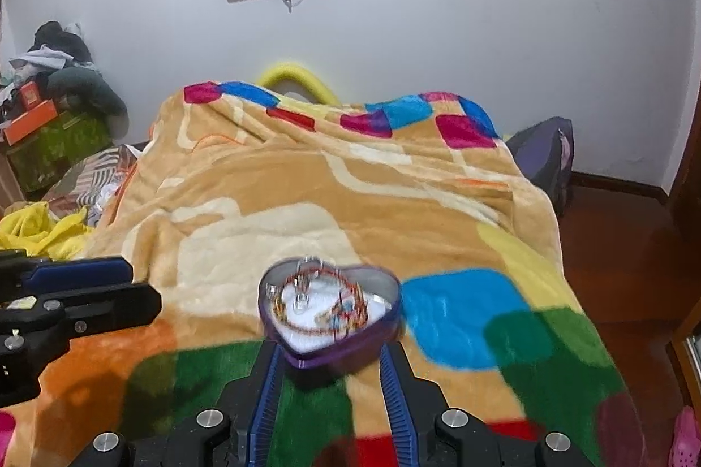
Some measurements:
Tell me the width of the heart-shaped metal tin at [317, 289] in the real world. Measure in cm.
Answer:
9.1 cm wide.
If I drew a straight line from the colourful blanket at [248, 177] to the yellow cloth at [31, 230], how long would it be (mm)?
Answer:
They're about 566 mm apart.
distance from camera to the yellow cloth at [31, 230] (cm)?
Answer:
Estimated at 55.3 cm.
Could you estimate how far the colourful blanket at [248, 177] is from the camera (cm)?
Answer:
It's about 39.5 cm away.
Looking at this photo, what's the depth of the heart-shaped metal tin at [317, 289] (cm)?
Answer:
25.9 cm, roughly.
